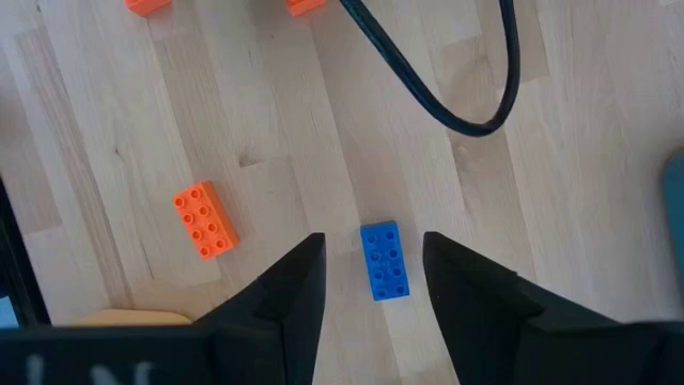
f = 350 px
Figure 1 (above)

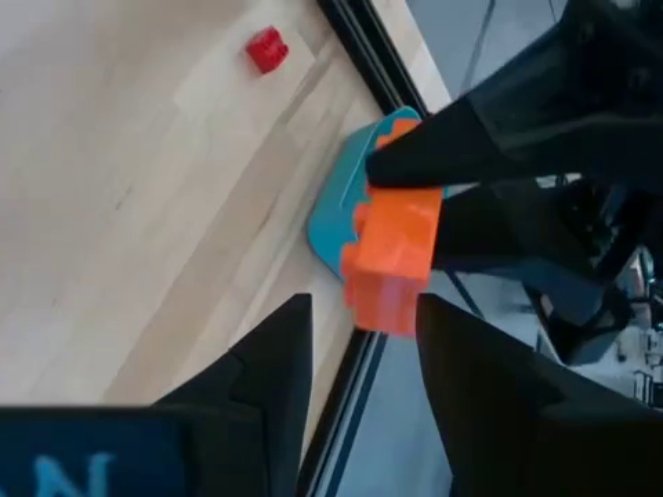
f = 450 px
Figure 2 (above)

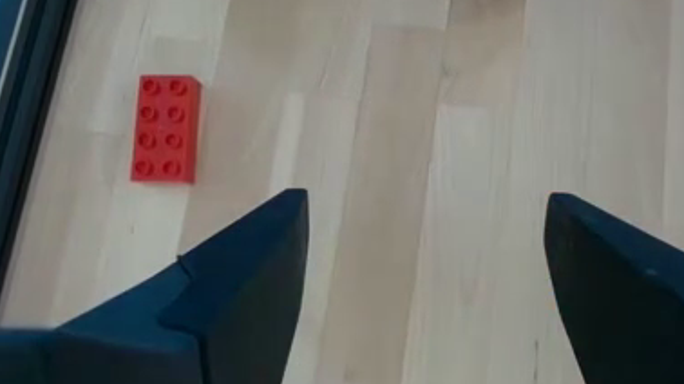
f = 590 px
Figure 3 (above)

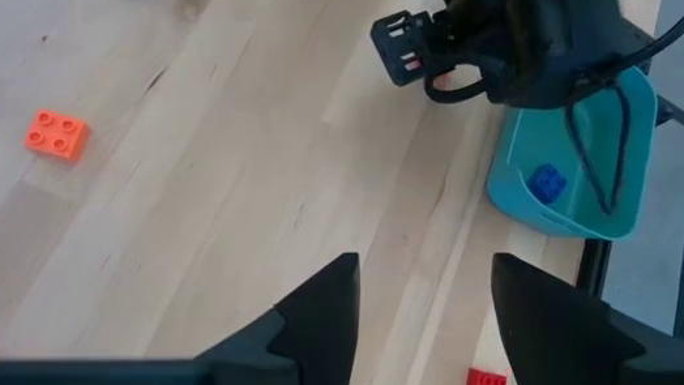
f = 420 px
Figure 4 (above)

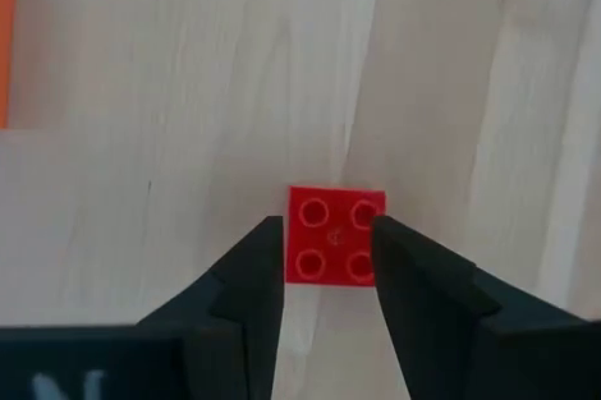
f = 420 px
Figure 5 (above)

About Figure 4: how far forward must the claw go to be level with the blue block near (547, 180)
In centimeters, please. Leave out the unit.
35.4
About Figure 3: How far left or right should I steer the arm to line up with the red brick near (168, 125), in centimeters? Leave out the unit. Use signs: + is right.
-13.4
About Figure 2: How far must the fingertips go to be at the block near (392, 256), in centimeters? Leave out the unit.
2.2
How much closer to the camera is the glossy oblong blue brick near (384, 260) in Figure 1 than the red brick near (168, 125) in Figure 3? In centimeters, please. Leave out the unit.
4.9
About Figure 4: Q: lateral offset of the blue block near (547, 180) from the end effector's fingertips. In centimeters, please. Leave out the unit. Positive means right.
17.7
